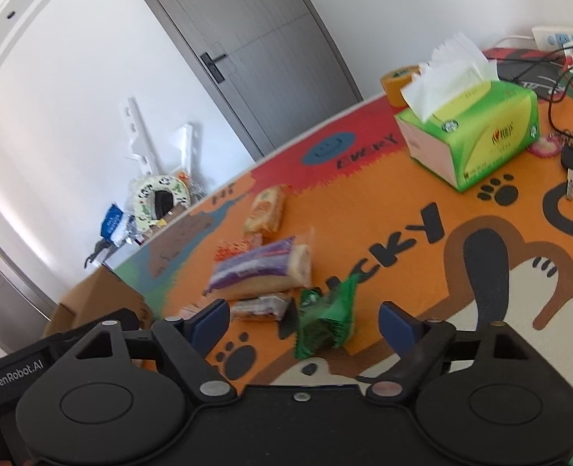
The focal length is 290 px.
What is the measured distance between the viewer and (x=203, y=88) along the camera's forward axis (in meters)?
1.627

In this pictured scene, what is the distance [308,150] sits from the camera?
477 mm

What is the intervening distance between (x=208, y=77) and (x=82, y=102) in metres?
0.911

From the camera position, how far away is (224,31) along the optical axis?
4.791 feet

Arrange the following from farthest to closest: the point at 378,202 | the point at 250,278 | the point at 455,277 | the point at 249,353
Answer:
the point at 378,202, the point at 250,278, the point at 249,353, the point at 455,277

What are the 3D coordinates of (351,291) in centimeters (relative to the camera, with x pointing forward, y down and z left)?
(18.6, 3.8, -4.2)

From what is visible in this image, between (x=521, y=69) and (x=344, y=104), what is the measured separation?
160.7 centimetres

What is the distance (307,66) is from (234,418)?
1952 millimetres

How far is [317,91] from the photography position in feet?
5.757

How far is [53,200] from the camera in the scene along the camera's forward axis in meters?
1.779

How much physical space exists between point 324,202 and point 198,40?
170.7 cm

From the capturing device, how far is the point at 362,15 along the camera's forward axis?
1024 mm

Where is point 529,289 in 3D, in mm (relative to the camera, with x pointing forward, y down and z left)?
(138, 37, -156)

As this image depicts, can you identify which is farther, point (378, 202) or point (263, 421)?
point (378, 202)

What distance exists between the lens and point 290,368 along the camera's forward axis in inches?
7.93

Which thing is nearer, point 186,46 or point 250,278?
point 250,278

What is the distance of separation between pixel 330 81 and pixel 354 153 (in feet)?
5.298

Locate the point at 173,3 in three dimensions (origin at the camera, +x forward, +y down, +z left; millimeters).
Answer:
(1292, -1404, 717)

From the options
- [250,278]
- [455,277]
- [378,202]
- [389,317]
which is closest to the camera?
[389,317]

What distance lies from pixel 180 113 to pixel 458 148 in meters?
1.828

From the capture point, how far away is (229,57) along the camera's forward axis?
1553 millimetres

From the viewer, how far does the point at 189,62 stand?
1525 mm

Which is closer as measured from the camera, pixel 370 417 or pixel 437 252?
pixel 370 417
